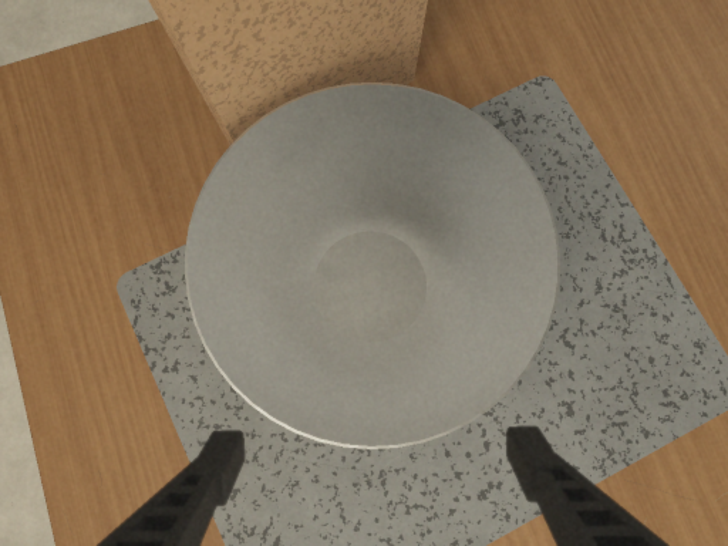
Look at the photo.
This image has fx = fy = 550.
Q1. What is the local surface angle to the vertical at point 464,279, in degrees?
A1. 33°

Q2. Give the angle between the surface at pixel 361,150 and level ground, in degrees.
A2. 60°

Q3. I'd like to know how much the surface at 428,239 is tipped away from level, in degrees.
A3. 55°

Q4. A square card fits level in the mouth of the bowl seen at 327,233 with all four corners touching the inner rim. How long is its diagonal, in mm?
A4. 234 millimetres

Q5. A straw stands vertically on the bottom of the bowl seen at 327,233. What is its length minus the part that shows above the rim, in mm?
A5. 119 millimetres

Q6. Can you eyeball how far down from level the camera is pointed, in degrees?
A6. 79°

